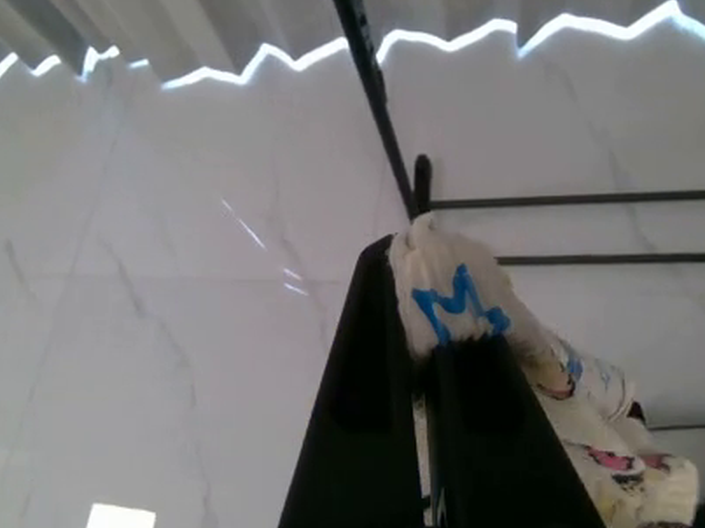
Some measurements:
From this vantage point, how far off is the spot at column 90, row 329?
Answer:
About 1.360 m.
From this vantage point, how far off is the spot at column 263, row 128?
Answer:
About 1.485 m.
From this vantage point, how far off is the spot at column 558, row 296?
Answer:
About 1.160 m.
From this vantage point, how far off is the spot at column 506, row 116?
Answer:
About 1.345 m.
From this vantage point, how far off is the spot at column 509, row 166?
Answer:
About 1.297 m.
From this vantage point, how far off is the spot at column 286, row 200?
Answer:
About 1.389 m.
